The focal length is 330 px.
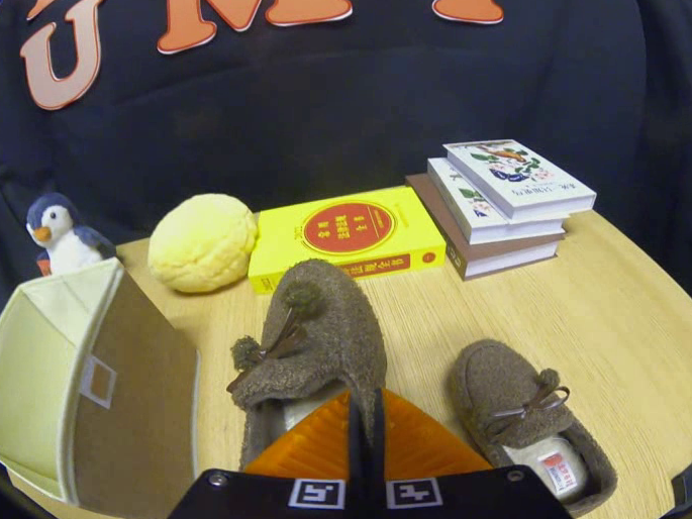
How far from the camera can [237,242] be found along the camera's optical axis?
16.42 inches

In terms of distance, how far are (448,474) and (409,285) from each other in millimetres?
345

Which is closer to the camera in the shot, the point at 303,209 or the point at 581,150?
the point at 303,209

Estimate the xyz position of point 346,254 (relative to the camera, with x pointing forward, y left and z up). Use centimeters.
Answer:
(41.9, 0.0, 0.7)

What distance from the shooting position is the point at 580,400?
23.7cm

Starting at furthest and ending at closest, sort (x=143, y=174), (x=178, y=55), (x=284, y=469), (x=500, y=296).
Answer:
1. (x=143, y=174)
2. (x=178, y=55)
3. (x=500, y=296)
4. (x=284, y=469)

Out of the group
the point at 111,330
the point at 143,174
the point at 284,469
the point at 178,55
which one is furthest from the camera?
the point at 143,174

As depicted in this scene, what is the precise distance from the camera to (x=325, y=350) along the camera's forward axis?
0.15 m

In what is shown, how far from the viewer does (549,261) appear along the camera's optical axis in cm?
41.0

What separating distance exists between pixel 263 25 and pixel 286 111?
0.663 ft

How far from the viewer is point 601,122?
0.56 m

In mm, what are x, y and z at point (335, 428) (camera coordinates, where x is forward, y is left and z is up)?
(106, 5, -71)

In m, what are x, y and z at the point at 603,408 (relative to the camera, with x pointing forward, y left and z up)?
(0.219, -0.249, -0.171)

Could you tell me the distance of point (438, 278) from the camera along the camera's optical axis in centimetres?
41.6

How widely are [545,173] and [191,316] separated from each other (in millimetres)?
564

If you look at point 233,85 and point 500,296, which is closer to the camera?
point 500,296

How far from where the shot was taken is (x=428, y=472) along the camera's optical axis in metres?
0.07

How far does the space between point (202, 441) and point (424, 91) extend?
707mm

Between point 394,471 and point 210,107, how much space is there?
25.83 inches

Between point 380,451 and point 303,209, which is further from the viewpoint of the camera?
point 303,209

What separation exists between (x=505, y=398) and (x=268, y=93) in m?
0.62

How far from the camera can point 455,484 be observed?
61 millimetres

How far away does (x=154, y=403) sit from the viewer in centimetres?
23.1
